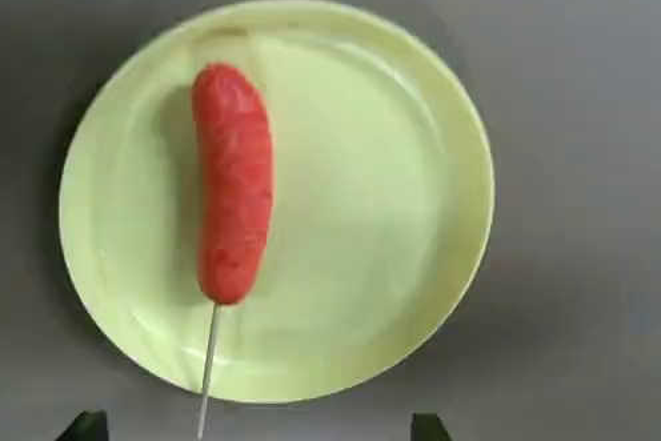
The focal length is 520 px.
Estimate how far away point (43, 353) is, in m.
0.249
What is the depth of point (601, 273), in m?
0.276
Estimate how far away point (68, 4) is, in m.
0.184
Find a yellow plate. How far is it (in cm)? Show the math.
Pixel: (395, 196)
Endpoints: (84, 304), (468, 98)
Apparent size = √((468 − 84)² + (304 − 98)²) = 436 px
Physical size ≈ 17.9 cm
Distance from the camera = focal length × physical size ÷ apparent size = 520 × 17.9 ÷ 436 = 21.3 cm
